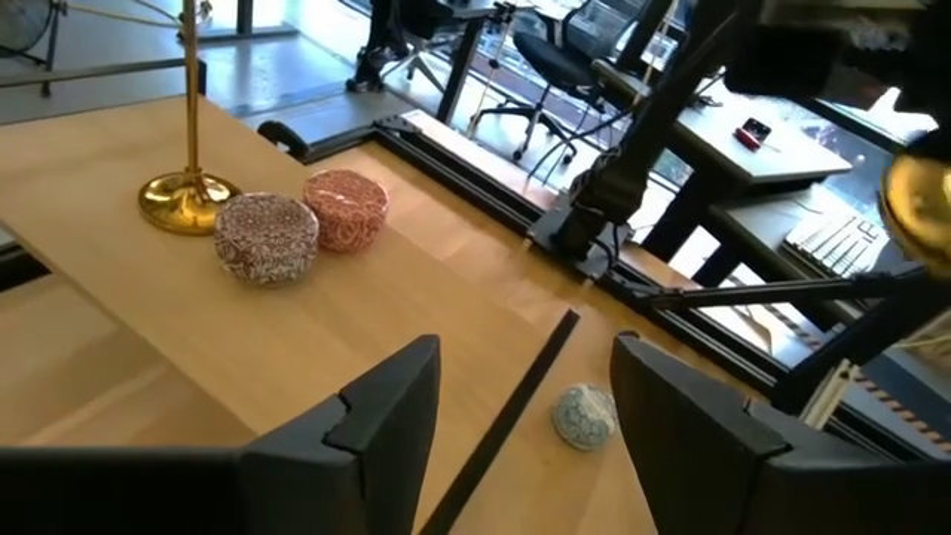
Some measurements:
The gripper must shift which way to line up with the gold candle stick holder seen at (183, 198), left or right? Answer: left
